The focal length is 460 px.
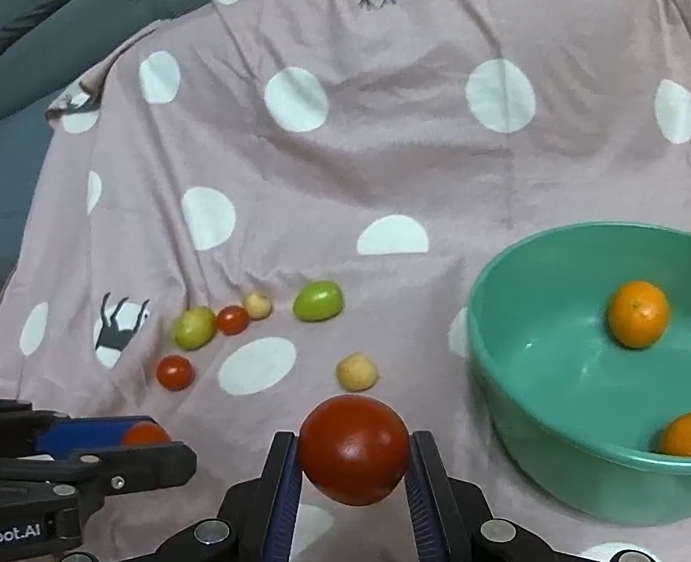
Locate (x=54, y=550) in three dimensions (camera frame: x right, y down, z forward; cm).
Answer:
(-8.0, 7.1, 9.1)

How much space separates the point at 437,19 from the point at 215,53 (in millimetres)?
241

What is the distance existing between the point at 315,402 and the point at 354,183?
235mm

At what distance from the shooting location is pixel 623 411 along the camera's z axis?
23.7cm

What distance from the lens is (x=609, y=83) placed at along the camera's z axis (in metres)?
0.370

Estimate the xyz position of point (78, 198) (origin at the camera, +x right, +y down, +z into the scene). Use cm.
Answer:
(-34.6, -11.3, 52.1)

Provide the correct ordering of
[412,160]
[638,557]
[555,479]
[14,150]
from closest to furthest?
[638,557] < [555,479] < [412,160] < [14,150]

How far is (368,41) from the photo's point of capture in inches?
15.97

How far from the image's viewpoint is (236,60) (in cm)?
45.0

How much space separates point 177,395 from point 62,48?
732 millimetres

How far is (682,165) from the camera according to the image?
0.370 m

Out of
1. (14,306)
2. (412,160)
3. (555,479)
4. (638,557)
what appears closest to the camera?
(638,557)

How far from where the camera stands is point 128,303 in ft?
1.442

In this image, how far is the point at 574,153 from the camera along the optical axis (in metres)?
0.404

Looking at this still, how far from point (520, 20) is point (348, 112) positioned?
19.4cm

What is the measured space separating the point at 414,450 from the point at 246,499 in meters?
0.043

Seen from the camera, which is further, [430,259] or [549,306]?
[430,259]

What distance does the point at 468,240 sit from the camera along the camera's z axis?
43.9cm

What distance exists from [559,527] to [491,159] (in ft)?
1.103

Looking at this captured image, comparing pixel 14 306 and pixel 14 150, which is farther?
pixel 14 150

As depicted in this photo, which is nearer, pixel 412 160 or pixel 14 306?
pixel 412 160

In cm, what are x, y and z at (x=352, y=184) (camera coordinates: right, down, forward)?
(0.7, -9.8, 46.1)

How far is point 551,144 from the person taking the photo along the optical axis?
1.328 ft
